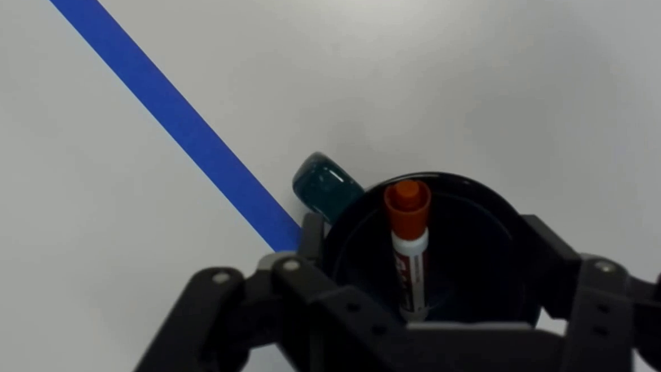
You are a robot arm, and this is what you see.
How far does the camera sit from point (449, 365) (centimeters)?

7.5 centimetres

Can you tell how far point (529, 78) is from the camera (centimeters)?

27.0 centimetres

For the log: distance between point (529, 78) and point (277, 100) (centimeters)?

16.7 centimetres

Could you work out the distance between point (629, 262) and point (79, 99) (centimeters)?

38.5 centimetres

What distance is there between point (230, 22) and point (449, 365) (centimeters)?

26.3 centimetres

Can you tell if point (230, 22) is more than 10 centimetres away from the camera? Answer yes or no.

Yes

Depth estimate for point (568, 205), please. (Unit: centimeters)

27.2 centimetres

